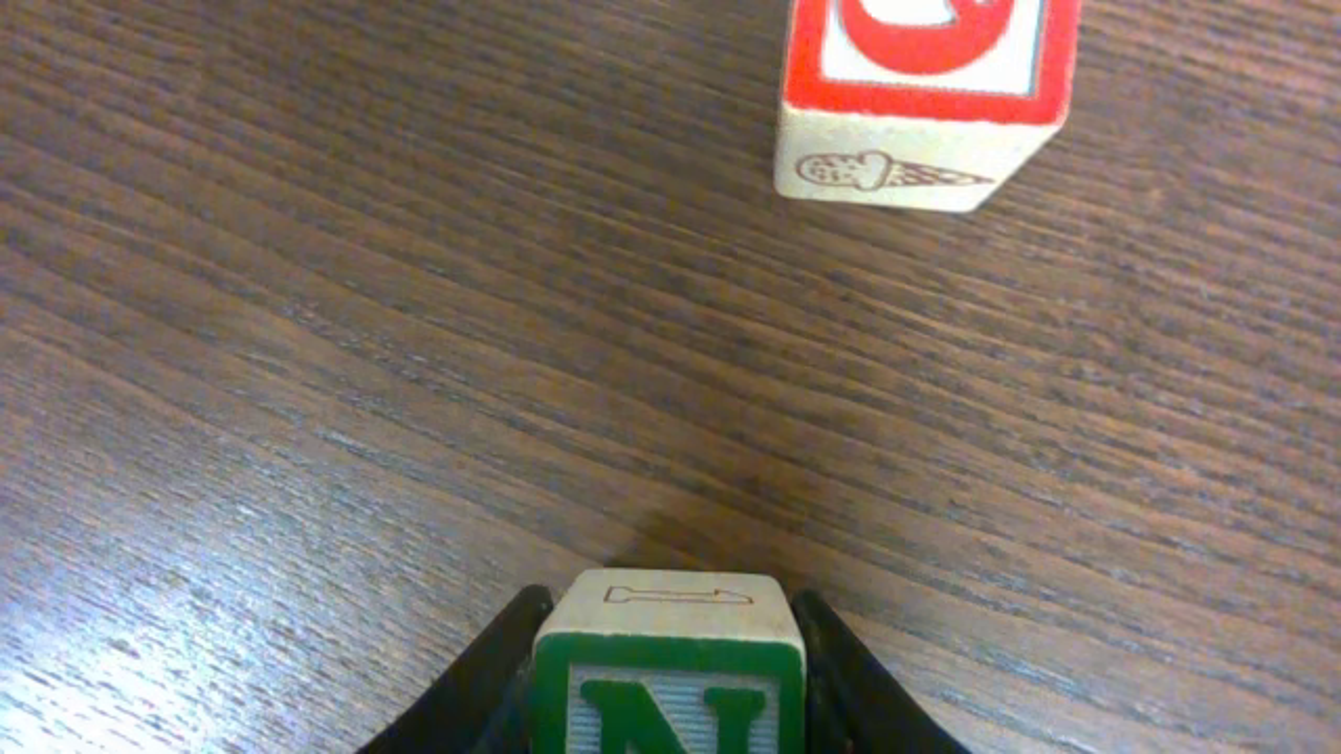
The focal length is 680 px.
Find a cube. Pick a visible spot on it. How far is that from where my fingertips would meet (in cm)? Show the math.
Where the fingertips would meet: pixel (663, 623), depth ~ 9.5 cm
Cube: pixel (667, 677), depth ~ 7.3 cm
Forward = object depth - fingertip depth = 7.3 - 9.5 = -2.2 cm
Right of the fingertips ~ 0.1 cm
Down from the fingertips ~ -0.2 cm
Distance = sqrt(forward**2 + right**2 + down**2) = sqrt((-2.2)**2 + 0.1**2 + (-0.2)**2) = 2.2 cm
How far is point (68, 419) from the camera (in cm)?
11.9
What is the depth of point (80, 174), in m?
0.12
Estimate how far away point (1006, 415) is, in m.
0.10
